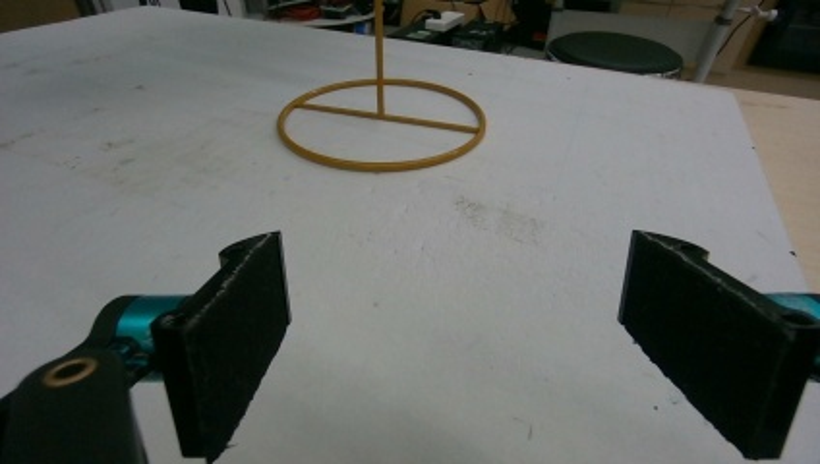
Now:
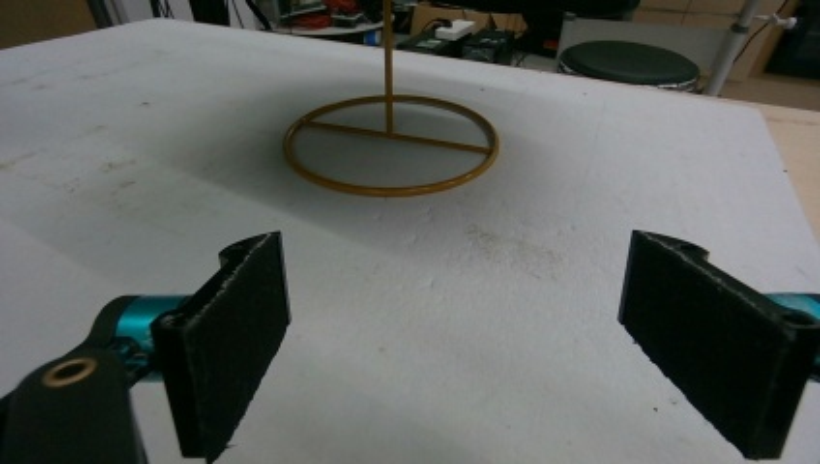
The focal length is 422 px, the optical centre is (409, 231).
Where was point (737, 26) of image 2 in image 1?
[721, 18]
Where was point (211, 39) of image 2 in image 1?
[201, 27]
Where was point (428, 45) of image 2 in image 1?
[417, 36]
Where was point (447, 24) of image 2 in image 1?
[437, 15]
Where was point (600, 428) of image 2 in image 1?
[575, 367]
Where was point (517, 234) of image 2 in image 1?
[502, 204]
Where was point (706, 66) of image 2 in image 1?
[691, 58]
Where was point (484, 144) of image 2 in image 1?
[472, 123]
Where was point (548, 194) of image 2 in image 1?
[531, 168]
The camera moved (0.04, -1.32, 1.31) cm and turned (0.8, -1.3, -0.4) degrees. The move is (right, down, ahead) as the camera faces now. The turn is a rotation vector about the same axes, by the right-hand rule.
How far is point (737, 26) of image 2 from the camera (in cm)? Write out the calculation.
Same point in image 1: (721, 18)
Lens distortion: small
With the camera's turn undone = (721, 18) rotated by (-0.8, 1.3, 0.4) degrees = (735, 24)
Shift in x = 735 - 737 = -2 px, too small to triangulate
Estimated depth: about 148.6 cm
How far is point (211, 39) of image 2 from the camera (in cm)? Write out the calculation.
Same point in image 1: (201, 27)
Lens distortion: small
With the camera's turn undone = (201, 27) rotated by (-0.8, 1.3, 0.4) degrees = (215, 35)
Shift in x = 215 - 211 = 4 px, too small to triangulate
Estimated depth: about 54.9 cm
